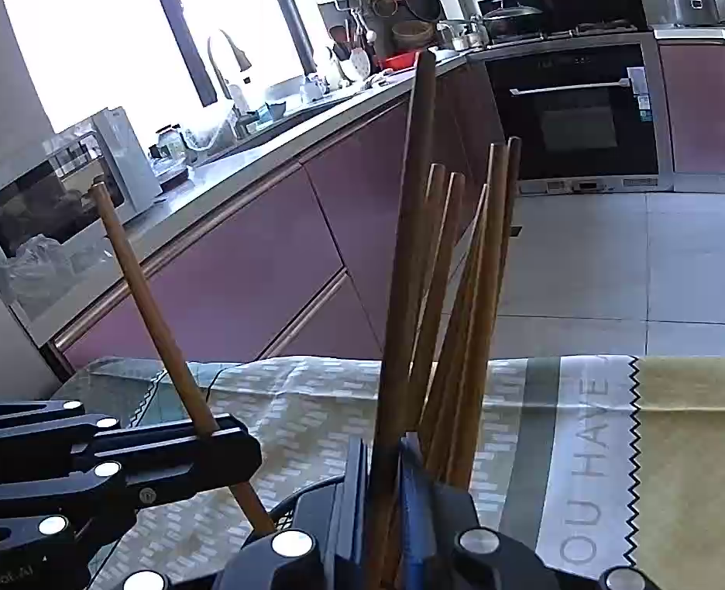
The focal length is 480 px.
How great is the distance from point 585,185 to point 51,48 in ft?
7.696

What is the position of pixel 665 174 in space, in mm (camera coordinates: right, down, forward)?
(1433, -610, 1889)

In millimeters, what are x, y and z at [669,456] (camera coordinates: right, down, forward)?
(172, 87, 214)

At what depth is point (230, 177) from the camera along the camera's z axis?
958 millimetres

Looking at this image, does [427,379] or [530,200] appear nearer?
[427,379]

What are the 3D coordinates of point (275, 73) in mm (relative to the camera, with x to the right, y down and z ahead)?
(-413, -1051, 2053)

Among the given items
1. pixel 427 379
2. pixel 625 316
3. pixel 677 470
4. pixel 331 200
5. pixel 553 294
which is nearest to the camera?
pixel 427 379

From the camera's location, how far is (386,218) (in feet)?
4.865

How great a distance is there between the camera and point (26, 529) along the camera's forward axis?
8.1 cm

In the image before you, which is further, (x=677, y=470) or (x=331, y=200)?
(x=331, y=200)

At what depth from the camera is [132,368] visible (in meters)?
0.509

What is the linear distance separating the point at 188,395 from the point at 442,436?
0.081 meters

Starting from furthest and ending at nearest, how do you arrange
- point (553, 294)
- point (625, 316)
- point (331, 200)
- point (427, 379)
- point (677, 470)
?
1. point (553, 294)
2. point (625, 316)
3. point (331, 200)
4. point (677, 470)
5. point (427, 379)

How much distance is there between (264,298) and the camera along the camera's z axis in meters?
1.040

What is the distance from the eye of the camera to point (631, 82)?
173.1 centimetres

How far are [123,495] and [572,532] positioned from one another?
20.9 cm

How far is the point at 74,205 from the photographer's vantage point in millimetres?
821

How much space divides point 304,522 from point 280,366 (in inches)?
12.79

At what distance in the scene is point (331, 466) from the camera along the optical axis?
30.6 cm

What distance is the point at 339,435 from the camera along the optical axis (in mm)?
326

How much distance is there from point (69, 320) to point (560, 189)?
2228mm

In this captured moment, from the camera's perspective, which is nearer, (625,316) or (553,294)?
(625,316)

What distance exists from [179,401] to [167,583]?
388 millimetres
